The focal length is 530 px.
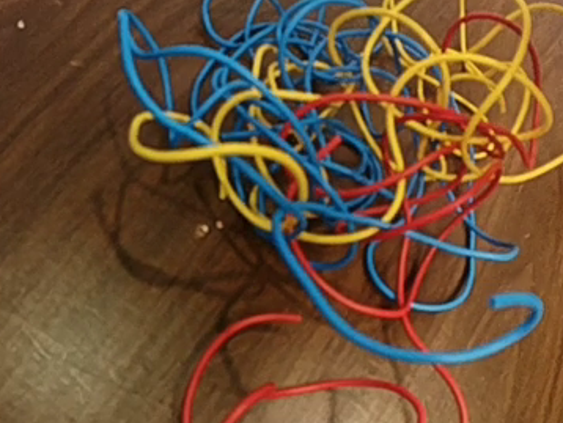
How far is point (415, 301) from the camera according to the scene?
157 millimetres

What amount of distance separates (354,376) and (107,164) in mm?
89

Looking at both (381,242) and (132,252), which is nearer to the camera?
(132,252)

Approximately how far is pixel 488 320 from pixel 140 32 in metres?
0.148

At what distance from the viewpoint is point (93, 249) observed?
126 mm

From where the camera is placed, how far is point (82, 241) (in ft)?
0.413

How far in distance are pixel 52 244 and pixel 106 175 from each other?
2.5 cm

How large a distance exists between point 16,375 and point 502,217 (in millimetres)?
172

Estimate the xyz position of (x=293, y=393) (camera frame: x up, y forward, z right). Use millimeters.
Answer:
(-46, 129, 4)

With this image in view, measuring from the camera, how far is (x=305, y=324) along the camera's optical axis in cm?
14.0

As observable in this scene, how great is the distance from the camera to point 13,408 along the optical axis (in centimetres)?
10.1

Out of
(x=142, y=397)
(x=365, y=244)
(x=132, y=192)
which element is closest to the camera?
(x=142, y=397)

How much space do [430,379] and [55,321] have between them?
0.347 feet

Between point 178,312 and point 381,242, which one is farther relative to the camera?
point 381,242

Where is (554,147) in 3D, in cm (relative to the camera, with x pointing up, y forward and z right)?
(3.3, 23.2, 13.1)

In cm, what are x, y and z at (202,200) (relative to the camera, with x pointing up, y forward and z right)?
(0.3, 14.4, -2.2)

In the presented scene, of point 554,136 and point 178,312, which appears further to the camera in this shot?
point 554,136

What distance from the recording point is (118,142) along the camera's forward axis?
14.3cm

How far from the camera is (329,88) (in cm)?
17.5

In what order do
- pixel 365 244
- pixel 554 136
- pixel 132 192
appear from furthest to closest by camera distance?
1. pixel 554 136
2. pixel 365 244
3. pixel 132 192

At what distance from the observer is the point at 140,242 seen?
0.432 ft

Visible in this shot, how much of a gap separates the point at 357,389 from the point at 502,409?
56mm

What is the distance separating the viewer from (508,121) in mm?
222
